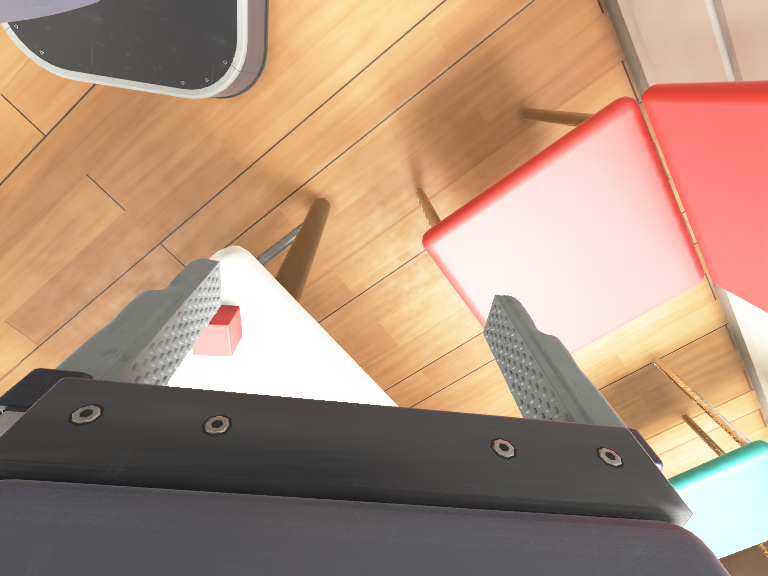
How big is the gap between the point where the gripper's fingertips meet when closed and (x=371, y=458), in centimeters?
10.2

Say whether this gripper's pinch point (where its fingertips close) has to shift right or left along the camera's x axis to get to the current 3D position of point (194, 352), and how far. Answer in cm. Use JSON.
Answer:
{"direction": "left", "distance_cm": 20.9}

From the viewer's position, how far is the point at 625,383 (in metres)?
1.549

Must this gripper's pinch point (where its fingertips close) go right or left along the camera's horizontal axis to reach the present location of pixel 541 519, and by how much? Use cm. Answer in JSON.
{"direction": "right", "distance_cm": 3.4}

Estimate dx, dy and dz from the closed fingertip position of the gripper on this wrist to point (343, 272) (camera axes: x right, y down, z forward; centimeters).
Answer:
(-12.3, -5.6, 113.1)

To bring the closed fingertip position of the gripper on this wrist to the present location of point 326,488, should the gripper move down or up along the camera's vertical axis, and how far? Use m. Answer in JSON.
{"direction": "down", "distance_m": 0.026}

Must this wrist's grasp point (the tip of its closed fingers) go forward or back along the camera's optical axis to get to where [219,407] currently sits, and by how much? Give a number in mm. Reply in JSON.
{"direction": "back", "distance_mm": 94}

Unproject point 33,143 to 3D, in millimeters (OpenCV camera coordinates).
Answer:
(-970, -400, 1089)

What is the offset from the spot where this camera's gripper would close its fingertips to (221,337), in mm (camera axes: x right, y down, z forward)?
(-174, 52, 284)

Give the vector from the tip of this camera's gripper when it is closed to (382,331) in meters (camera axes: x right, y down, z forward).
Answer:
(0.005, 0.150, 1.239)

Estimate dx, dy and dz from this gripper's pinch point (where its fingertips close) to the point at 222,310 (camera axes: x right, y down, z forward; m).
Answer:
(-0.181, 0.022, 0.303)

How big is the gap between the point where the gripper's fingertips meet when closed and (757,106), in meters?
0.568

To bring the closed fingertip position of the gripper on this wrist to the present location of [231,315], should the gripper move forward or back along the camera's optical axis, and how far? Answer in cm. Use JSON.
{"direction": "forward", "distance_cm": 29.4}

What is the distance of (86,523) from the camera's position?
49 millimetres

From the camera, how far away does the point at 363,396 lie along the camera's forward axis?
1.829 feet

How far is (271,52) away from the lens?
3.325 ft

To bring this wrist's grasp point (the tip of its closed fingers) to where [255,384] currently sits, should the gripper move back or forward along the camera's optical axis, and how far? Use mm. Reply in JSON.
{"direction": "forward", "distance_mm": 371}

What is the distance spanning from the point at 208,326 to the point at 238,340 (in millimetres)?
49

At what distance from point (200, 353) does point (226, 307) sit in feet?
0.196

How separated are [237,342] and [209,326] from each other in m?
0.047
